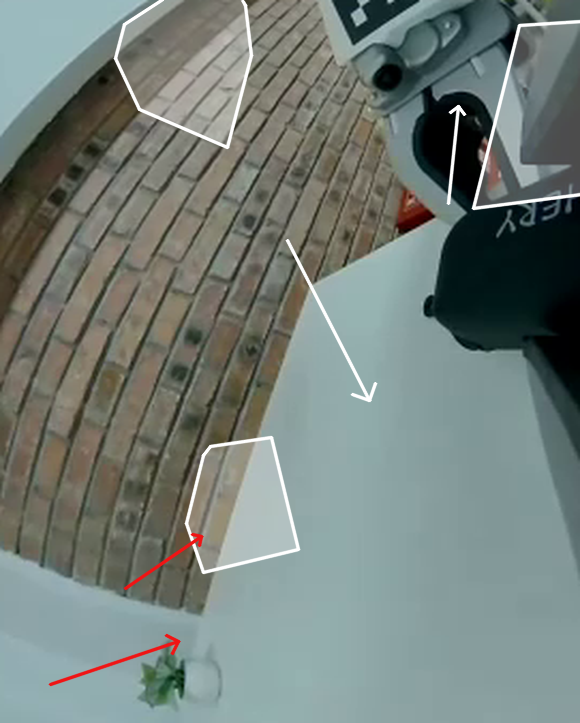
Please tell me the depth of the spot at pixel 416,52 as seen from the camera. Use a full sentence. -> The distance between the camera and the spot at pixel 416,52 comes out to 11.1 cm.
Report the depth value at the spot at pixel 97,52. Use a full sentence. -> Looking through the camera, the spot at pixel 97,52 is about 49.6 cm away.
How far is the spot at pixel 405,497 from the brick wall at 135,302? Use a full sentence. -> The vector from the spot at pixel 405,497 to the brick wall at 135,302 has a length of 63.5 cm.
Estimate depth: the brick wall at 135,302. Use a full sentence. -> From where the picture was taken, the brick wall at 135,302 is about 66.0 cm away.
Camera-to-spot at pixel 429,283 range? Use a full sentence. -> The depth of the spot at pixel 429,283 is 22.9 cm.
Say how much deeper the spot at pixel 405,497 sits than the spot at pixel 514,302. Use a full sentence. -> The range offset of the spot at pixel 405,497 beyond the spot at pixel 514,302 is 10.6 cm.
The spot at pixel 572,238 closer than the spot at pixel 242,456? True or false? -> true
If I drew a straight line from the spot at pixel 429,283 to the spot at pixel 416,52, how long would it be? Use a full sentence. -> distance from the spot at pixel 429,283 to the spot at pixel 416,52 is roughly 16.6 cm
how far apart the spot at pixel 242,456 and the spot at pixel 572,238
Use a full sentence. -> The distance from the spot at pixel 242,456 to the spot at pixel 572,238 is 72.1 cm.
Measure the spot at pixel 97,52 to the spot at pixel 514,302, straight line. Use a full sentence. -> The spot at pixel 97,52 and the spot at pixel 514,302 sit about 94.4 cm from each other.
